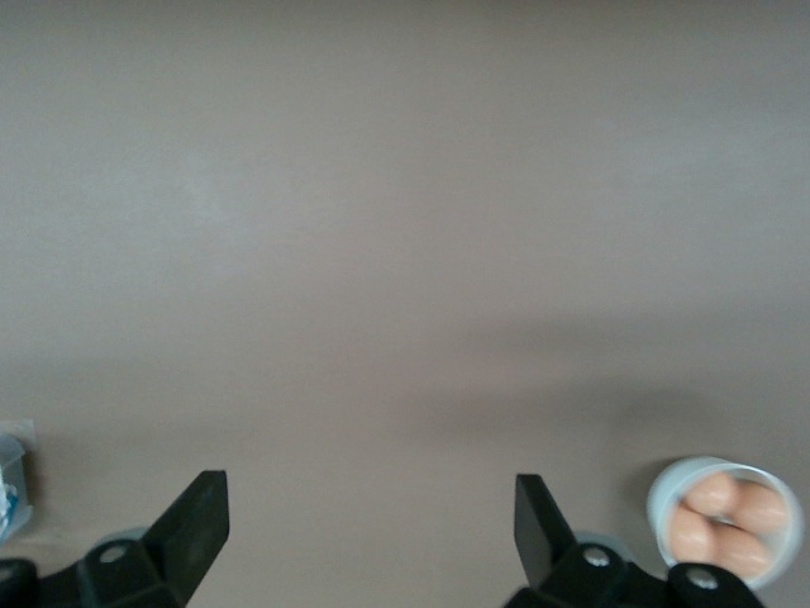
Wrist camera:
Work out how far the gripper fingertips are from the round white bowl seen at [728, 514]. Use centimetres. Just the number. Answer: 41.9
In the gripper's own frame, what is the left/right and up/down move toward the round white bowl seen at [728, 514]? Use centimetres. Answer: 29.8 right, 15.6 down
